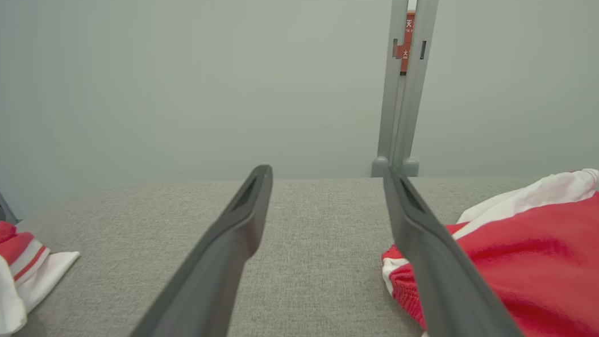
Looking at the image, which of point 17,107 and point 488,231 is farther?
point 17,107

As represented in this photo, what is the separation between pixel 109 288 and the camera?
22.1 cm

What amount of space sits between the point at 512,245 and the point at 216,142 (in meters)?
0.580

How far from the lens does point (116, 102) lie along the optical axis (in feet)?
1.975

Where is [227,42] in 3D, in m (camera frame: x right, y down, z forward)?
(-0.139, -0.244, 0.534)

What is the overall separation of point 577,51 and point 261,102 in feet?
2.137

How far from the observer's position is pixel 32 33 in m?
0.533

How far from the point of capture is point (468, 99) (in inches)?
21.87

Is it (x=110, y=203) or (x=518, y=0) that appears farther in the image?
(x=518, y=0)

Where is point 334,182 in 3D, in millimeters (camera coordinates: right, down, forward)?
(45, 18, 348)

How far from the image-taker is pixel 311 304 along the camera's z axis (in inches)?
7.67

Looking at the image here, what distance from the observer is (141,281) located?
0.734 ft

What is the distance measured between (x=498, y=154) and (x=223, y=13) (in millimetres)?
669

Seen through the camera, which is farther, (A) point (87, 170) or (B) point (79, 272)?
(A) point (87, 170)

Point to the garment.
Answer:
(569,272)

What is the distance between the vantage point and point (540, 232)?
0.194 m

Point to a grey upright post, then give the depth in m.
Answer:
(404, 78), 0.553 m

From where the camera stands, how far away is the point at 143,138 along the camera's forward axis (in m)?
0.643

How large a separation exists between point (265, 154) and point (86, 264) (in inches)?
17.23
